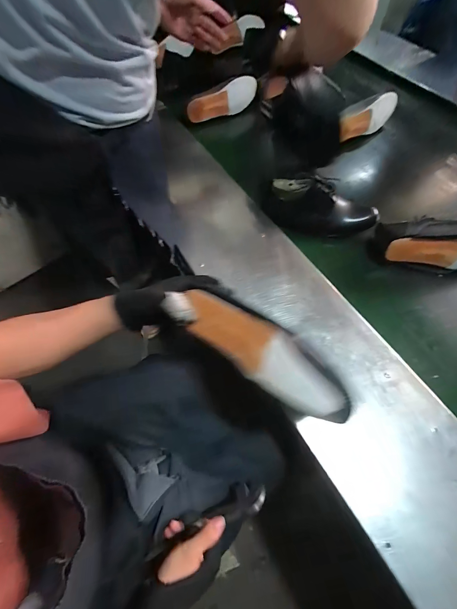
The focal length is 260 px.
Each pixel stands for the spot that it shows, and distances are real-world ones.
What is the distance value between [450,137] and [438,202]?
10.32 inches

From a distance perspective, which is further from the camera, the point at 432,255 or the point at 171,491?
the point at 432,255

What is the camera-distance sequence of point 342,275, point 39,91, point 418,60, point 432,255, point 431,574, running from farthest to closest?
point 418,60 → point 342,275 → point 432,255 → point 39,91 → point 431,574

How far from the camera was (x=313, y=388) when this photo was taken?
0.30 metres

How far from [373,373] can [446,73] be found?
1465 millimetres

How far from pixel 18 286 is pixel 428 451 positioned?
1629 millimetres

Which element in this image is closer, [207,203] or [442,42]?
[207,203]

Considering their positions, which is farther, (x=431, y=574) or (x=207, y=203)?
(x=207, y=203)

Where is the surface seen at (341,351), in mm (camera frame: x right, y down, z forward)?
(201, 83, 463)

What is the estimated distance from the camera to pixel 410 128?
1.10 metres

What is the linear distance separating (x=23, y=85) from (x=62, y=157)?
0.09 meters

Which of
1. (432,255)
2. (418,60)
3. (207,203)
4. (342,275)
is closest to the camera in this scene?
(432,255)

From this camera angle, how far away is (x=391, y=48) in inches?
45.67

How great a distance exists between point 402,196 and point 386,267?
964 mm

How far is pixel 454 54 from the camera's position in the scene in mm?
1089

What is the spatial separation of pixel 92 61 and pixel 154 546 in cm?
68.6

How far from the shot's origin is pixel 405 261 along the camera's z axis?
0.56 meters

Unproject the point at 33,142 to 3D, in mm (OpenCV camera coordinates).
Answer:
(-319, -265, 432)

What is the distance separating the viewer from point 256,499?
15.19 inches

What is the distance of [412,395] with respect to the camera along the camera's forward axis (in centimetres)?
42.7

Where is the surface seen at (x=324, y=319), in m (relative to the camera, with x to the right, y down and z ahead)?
(0.182, 0.029, 0.493)

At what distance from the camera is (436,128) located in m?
1.06

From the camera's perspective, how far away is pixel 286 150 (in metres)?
0.81
